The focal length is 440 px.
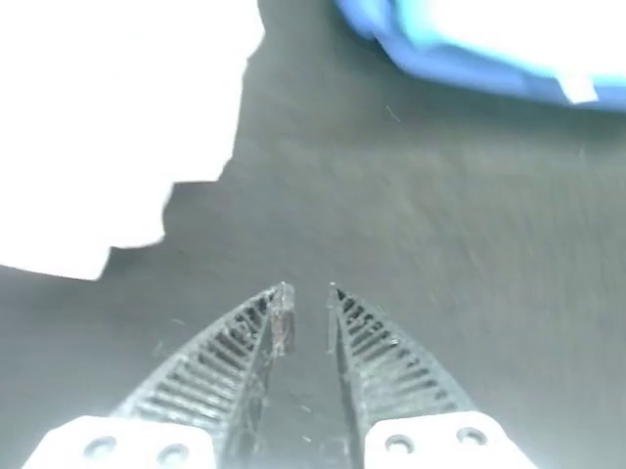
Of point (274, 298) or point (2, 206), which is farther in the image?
point (2, 206)

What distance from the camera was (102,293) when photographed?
0.194 m

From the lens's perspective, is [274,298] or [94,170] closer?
[274,298]

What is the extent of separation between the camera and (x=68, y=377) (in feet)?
0.623

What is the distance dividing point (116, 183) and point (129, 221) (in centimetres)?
1.8

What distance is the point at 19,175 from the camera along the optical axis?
19.3 centimetres

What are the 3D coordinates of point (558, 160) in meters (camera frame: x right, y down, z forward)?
(0.115, -0.036, 0.216)

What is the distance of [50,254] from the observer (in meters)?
0.193

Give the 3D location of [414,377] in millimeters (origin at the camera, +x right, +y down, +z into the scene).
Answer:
(19, 30, 94)

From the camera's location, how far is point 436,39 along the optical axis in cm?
18.7

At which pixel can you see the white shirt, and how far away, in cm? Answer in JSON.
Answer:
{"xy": [108, 126], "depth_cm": 19.8}

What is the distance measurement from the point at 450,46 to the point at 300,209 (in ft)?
0.320

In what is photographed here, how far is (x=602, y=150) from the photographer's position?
0.219 meters

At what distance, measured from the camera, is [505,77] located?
208 mm

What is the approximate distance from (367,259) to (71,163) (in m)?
0.138

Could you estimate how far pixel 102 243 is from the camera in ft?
0.639

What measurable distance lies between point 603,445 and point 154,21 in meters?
0.287
